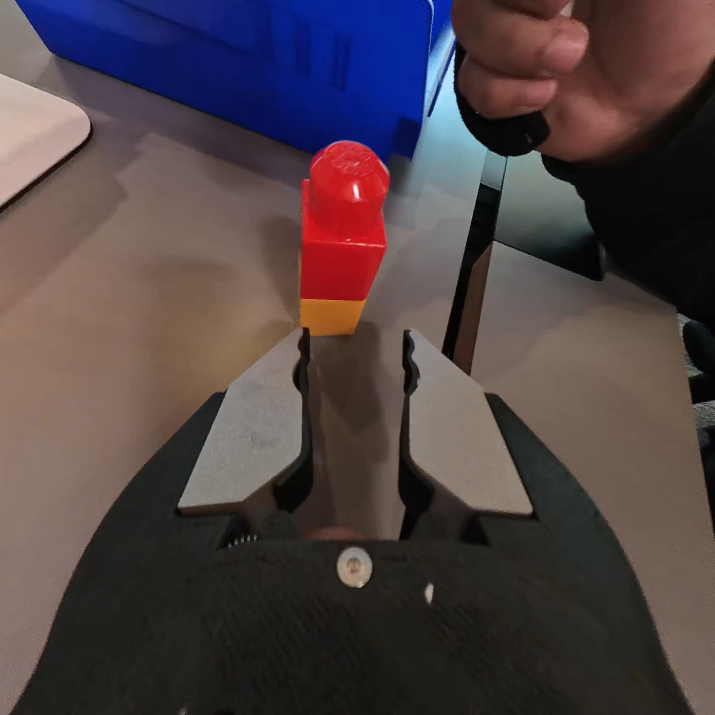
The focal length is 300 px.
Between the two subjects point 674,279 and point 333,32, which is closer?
point 333,32

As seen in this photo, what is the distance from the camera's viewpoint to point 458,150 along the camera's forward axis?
10.72 inches

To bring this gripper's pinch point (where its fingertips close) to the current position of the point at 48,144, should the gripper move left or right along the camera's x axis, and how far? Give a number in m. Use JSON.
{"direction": "left", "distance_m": 0.195}

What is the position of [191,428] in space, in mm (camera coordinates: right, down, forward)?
(-44, 19, 80)

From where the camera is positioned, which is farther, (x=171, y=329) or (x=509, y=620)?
(x=171, y=329)

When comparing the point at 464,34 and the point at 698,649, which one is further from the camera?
the point at 698,649

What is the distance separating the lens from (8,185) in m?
0.174

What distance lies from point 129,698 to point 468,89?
0.695 feet

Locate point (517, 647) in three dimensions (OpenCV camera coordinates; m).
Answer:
(0.022, 0.040, 0.042)

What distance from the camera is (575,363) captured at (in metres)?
0.203

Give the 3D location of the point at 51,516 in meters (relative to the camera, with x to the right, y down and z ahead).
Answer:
(-0.126, 0.066, 0.124)

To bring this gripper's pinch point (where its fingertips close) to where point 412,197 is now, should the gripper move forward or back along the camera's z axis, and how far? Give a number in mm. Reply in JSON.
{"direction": "forward", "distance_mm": 85}

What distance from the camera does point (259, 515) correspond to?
65mm

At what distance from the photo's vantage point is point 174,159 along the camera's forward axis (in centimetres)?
20.9

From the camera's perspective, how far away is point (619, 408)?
195mm

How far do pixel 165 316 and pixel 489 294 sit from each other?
0.675ft

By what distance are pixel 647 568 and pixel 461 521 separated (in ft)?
0.587

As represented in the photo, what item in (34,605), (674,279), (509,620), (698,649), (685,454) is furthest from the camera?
(674,279)

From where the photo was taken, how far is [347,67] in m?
0.175

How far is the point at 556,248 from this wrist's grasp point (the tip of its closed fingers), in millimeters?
200

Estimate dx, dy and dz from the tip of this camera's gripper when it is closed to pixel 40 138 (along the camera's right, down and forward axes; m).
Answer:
(-0.201, -0.125, 0.038)

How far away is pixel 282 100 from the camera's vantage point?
0.204 metres

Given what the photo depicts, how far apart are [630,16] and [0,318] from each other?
0.305 meters

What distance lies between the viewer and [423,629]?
0.141ft

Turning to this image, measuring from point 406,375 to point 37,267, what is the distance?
0.674ft

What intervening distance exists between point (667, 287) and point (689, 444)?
0.133 m

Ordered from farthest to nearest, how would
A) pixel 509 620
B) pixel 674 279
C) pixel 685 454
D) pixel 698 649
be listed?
1. pixel 674 279
2. pixel 685 454
3. pixel 698 649
4. pixel 509 620
